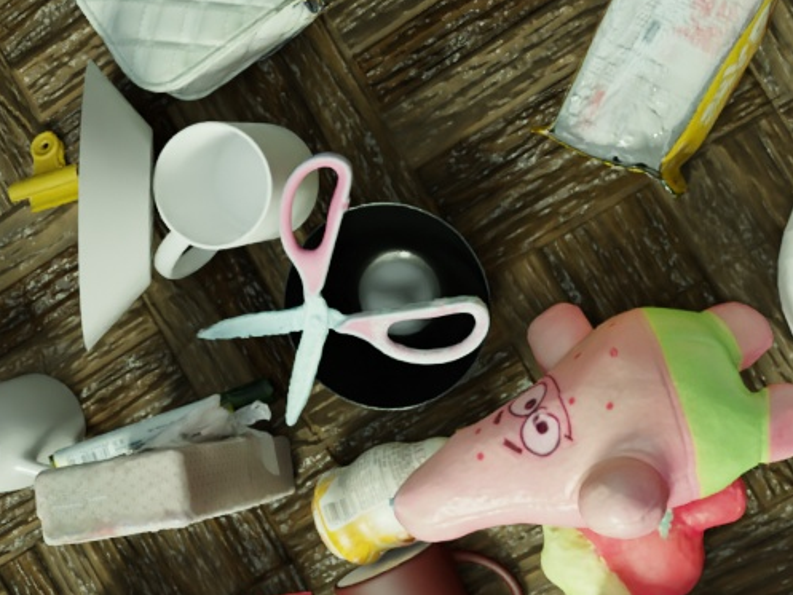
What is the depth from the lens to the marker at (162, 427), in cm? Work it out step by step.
Edges: (50, 465), (272, 396)
Physical size parallel to the image plane ≈ 14.7 cm
Size in pixels = √((272 − 50)² + (465 − 396)²) = 232 px
Focal length ≈ 1460 px
Distance from the camera = focal length × physical size / size in pixels = 1460 × 14.7 / 232 = 92.5 cm
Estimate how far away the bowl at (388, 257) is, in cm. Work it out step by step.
Edges: (283, 297), (492, 297)
Physical size parallel to the image plane ≈ 12.6 cm
Size in pixels = 492 − 283 = 209 px
Distance from the camera = focal length × physical size / size in pixels = 1460 × 12.6 / 209 = 88.0 cm
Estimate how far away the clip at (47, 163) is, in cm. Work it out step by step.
Edges: (43, 131), (42, 211)
Physical size parallel to the image plane ≈ 5.3 cm
Size in pixels = √((43 − 42)² + (211 − 131)²) = 80 px
Distance from the camera = focal length × physical size / size in pixels = 1460 × 5.3 / 80 = 96.7 cm
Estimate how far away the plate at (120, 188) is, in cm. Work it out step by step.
Edges: (93, 62), (91, 350)
Physical size parallel to the image plane ≈ 17.4 cm
Size in pixels = √((93 − 91)² + (350 − 62)²) = 288 px
Distance from the camera = focal length × physical size / size in pixels = 1460 × 17.4 / 288 = 88.2 cm
